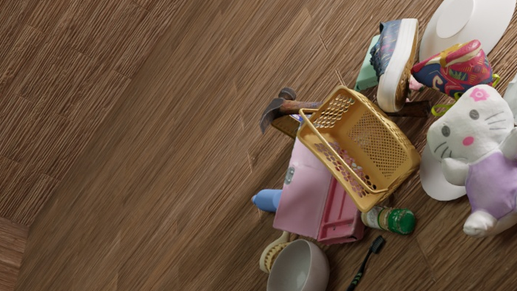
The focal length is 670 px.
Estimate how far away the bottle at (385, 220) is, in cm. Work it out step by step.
Opposite edges: (361, 217), (415, 222)
Physical size ≈ 9.0 cm
Apparent size = √((415 - 361)² + (222 - 217)²) = 54 px
Depth = focal length · physical size / apparent size = 670 · 9.0 / 54 = 111.7 cm
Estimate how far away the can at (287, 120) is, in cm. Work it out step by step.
Opposite edges: (293, 99), (276, 129)
Physical size ≈ 7.7 cm
Apparent size = √((293 - 276)² + (129 - 99)²) = 34 px
Depth = focal length · physical size / apparent size = 670 · 7.7 / 34 = 151.7 cm
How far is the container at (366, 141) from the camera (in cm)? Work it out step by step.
Opposite edges: (300, 109), (381, 202)
Physical size ≈ 20.1 cm
Apparent size = √((381 - 300)² + (202 - 109)²) = 123 px
Depth = focal length · physical size / apparent size = 670 · 20.1 / 123 = 109.5 cm
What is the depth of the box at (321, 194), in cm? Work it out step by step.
Opposite edges: (299, 140), (274, 227)
Physical size ≈ 16.6 cm
Apparent size = √((299 - 274)² + (227 - 140)²) = 91 px
Depth = focal length · physical size / apparent size = 670 · 16.6 / 91 = 122.2 cm
